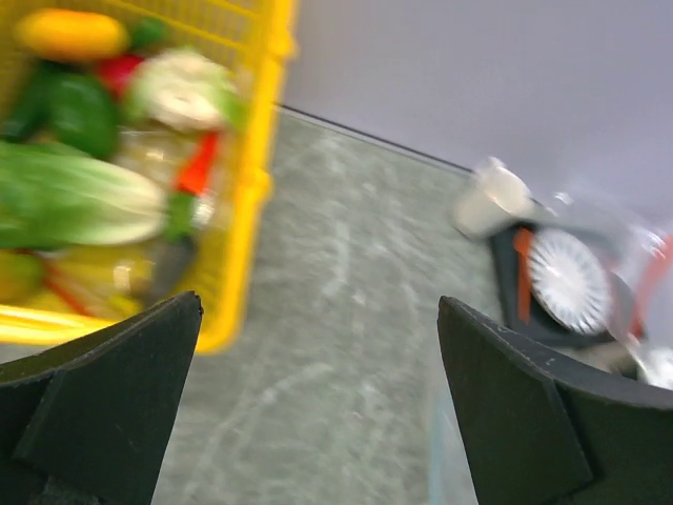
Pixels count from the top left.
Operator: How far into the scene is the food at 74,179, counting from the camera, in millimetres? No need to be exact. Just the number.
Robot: 417
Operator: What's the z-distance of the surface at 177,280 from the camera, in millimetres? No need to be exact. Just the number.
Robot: 474
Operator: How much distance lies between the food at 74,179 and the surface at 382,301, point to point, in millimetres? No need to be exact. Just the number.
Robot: 425
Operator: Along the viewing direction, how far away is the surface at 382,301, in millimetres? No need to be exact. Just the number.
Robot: 626
